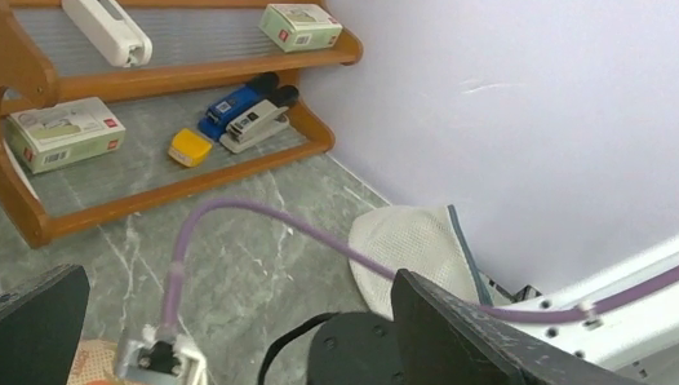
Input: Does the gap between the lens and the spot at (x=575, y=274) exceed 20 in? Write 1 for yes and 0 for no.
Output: 1
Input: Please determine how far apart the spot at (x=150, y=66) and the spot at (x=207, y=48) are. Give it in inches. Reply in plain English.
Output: My estimate is 3.9 in.
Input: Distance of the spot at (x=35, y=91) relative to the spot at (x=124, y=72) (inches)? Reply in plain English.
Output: ~3.6 in
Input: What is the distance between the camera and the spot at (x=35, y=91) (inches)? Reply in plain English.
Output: It's roughly 16.5 in from the lens.
